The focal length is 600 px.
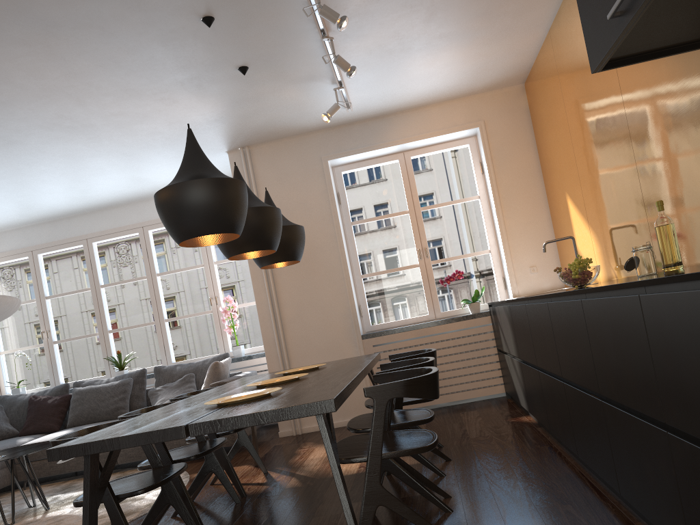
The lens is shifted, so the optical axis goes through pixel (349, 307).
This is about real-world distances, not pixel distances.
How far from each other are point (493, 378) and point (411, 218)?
1706 mm

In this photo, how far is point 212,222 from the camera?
2567mm

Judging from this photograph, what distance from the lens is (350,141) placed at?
5.70 m

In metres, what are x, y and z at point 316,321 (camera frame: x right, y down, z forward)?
(-0.31, 0.13, 5.72)

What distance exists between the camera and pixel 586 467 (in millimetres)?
3009

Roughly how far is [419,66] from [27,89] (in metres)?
2.77

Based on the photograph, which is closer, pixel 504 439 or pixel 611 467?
pixel 611 467

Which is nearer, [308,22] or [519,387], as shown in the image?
[308,22]

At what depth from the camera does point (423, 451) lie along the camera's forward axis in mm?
2386

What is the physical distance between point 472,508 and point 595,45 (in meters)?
2.00

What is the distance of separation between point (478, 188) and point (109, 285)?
426 centimetres

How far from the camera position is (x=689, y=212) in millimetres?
2853

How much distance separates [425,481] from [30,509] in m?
3.26

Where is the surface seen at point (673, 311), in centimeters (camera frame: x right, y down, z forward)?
(82, 1, 154)

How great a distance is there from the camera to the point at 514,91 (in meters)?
5.53

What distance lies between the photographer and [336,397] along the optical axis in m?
2.16

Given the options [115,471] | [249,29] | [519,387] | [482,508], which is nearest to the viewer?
[482,508]

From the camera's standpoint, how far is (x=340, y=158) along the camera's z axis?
18.7 feet

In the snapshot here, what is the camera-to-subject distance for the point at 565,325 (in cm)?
272

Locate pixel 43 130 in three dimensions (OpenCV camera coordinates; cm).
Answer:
(-231, -133, 455)

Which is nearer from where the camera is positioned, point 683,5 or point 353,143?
point 683,5

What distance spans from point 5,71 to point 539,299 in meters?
3.39

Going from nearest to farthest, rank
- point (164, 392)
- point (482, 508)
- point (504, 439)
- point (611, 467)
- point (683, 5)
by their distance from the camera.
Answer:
1. point (683, 5)
2. point (611, 467)
3. point (482, 508)
4. point (504, 439)
5. point (164, 392)
